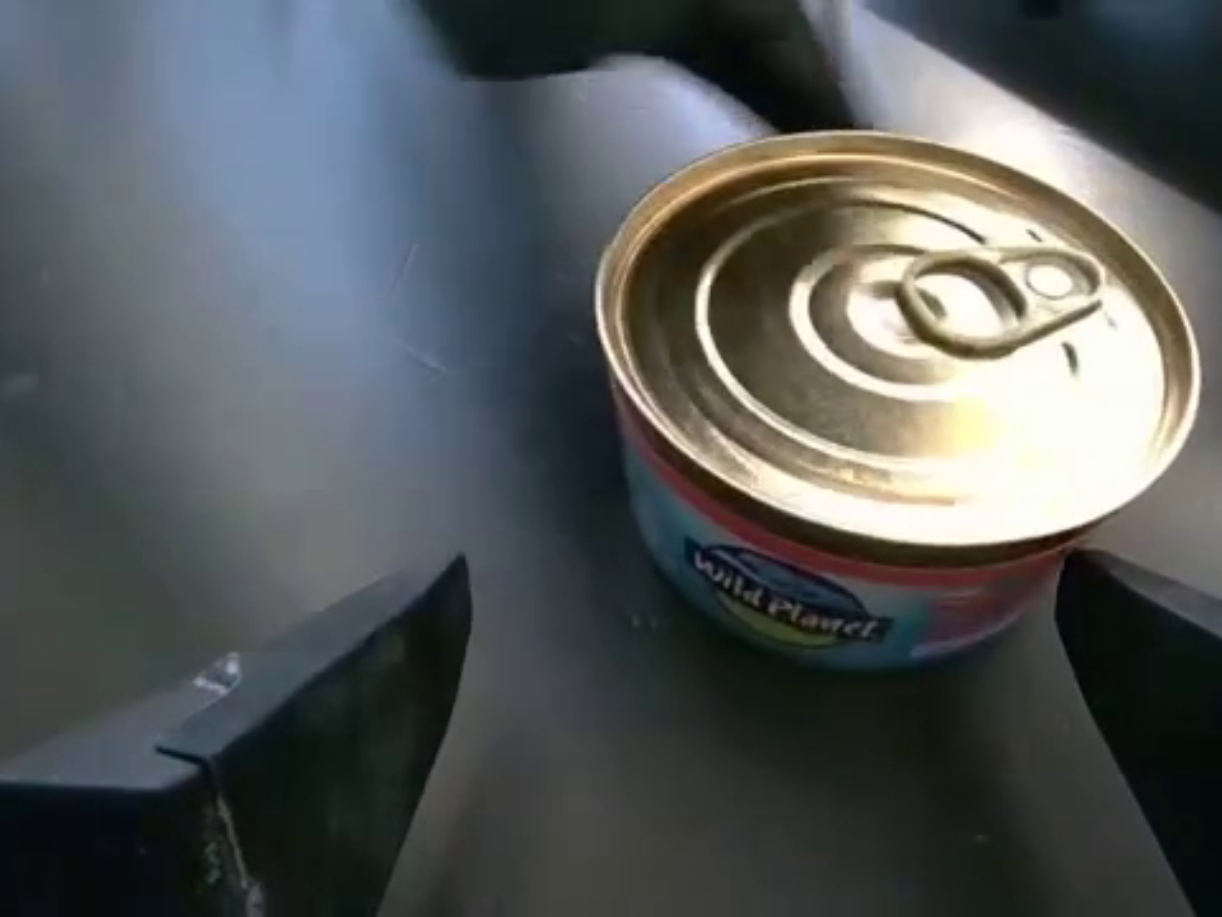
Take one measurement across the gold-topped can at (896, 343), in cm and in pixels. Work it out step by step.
Actual size ≈ 8.2 cm
Edges: (856, 134), (957, 651)
Apparent size = sqrt((957 - 856)^2 + (651 - 134)^2) = 527 px
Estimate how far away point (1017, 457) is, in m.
0.101
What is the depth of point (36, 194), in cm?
20.2
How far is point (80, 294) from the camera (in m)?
0.181
